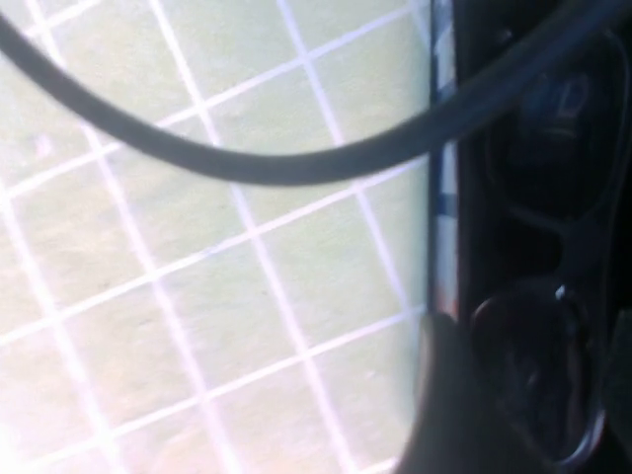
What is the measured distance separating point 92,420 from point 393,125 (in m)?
0.155

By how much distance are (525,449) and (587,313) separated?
131 mm

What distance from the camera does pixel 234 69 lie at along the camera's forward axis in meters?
0.210

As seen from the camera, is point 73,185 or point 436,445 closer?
point 436,445

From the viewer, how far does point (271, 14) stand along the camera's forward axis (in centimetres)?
20.8

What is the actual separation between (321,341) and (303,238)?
0.038m

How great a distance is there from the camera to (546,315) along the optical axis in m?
0.191

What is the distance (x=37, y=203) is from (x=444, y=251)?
0.148m

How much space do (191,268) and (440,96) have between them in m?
0.106

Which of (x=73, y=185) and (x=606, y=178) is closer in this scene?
(x=606, y=178)

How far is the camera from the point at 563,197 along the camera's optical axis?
0.188m

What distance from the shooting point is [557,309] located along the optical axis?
190 mm

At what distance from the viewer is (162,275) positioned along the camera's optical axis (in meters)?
0.220

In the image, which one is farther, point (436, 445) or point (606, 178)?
point (606, 178)

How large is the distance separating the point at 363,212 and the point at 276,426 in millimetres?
85

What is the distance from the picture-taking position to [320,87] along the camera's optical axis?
20.8 cm

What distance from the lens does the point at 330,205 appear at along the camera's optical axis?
0.696 ft

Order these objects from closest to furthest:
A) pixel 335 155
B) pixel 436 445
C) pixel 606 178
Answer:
pixel 436 445, pixel 606 178, pixel 335 155

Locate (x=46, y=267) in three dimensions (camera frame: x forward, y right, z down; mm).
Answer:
(223, -99, 6)

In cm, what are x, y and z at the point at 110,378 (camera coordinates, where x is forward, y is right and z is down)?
(22.5, -7.6, 4.8)

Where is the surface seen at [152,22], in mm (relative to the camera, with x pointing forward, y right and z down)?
(212, -57, -80)

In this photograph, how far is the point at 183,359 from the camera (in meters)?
0.222

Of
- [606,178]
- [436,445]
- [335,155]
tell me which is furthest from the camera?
[335,155]
